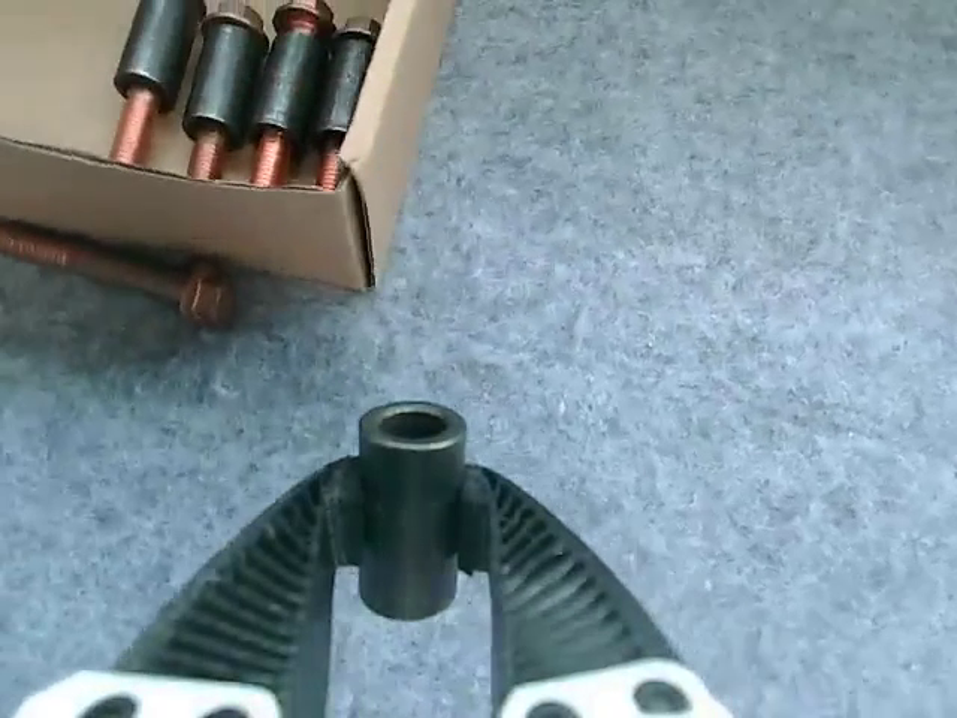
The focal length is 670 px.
Would the black sleeve make it through a 3.6 cm-wide passage?
(A) Yes
(B) No
-> A
The black sleeve: how long?
(A) 7.6 cm
(B) 4.0 cm
-> B
Depth-wise, which is further back, the black sleeve or the cardboard box?
(A) the cardboard box
(B) the black sleeve
-> A
